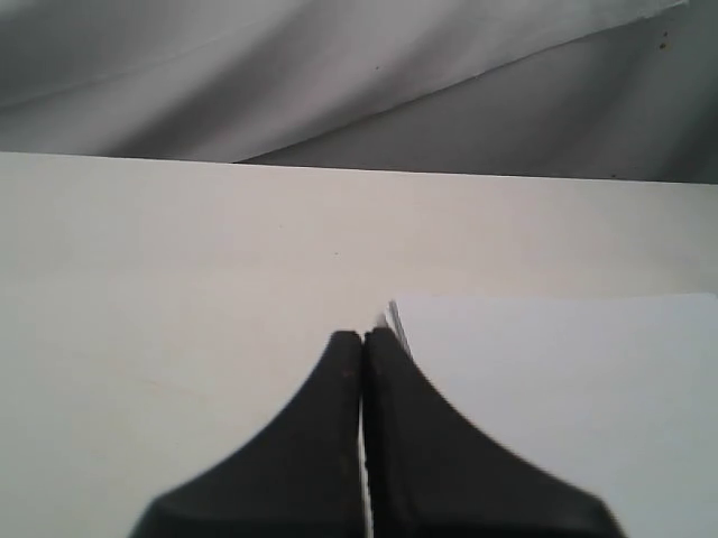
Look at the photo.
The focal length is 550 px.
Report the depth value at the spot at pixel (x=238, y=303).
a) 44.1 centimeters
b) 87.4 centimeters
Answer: a) 44.1 centimeters
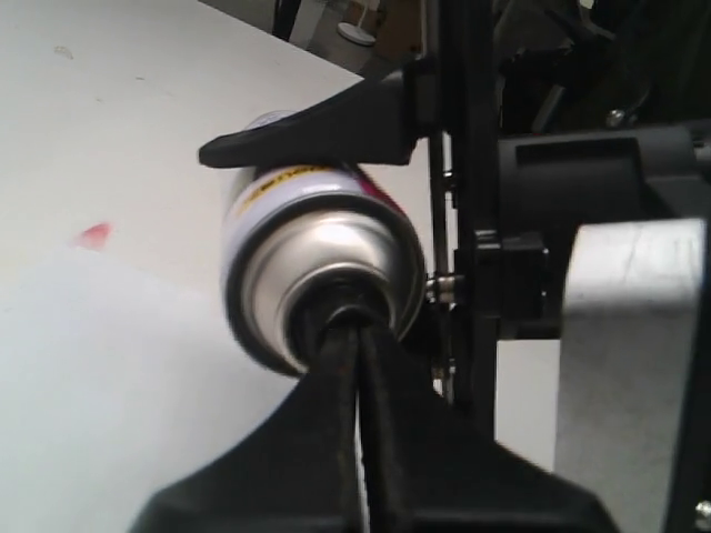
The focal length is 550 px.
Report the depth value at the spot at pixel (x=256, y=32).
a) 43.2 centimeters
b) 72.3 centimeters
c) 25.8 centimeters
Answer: b) 72.3 centimeters
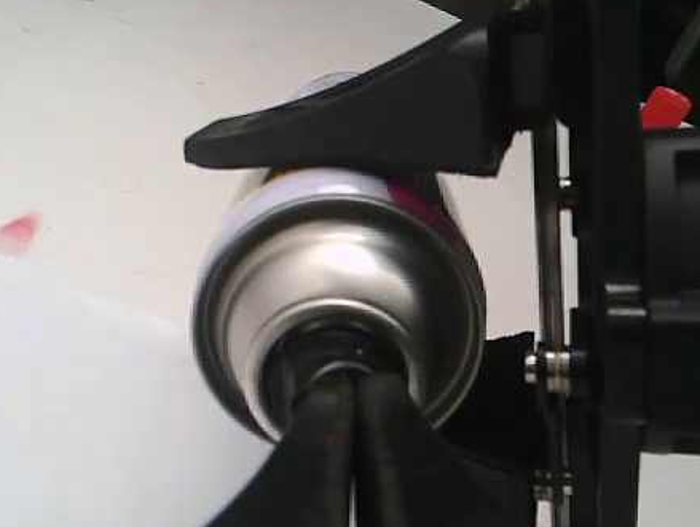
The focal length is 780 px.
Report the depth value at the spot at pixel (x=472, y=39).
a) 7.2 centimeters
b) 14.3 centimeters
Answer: b) 14.3 centimeters
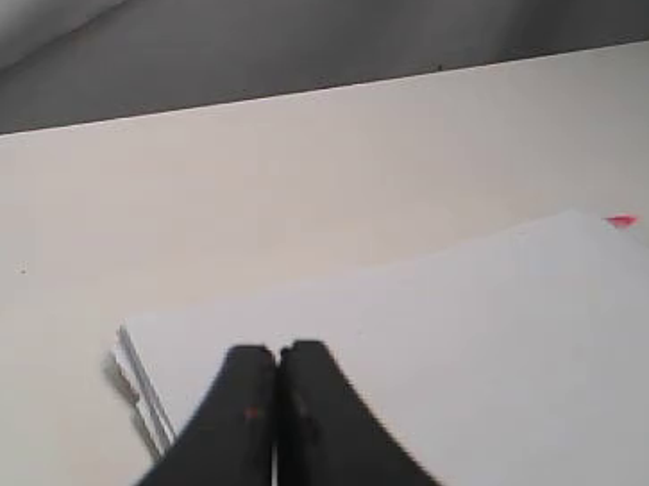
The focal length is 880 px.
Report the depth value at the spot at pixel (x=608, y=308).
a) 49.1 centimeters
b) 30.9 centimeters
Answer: a) 49.1 centimeters
